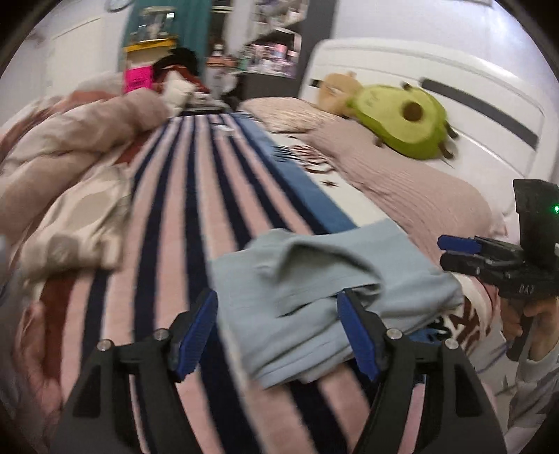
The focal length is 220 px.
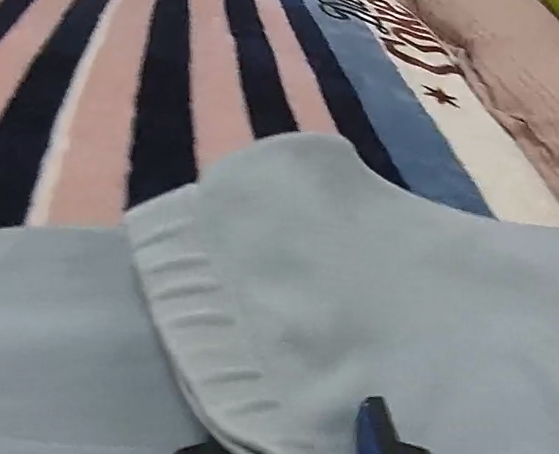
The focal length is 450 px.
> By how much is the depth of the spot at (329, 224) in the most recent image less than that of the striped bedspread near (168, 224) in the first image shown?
15 centimeters
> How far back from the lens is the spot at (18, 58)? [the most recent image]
Approx. 24 centimeters
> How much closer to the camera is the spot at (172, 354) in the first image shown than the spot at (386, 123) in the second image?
25 centimeters
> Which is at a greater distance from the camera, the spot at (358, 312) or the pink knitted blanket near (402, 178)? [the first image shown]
The pink knitted blanket near (402, 178)
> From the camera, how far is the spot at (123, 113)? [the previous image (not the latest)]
Approx. 50 centimeters
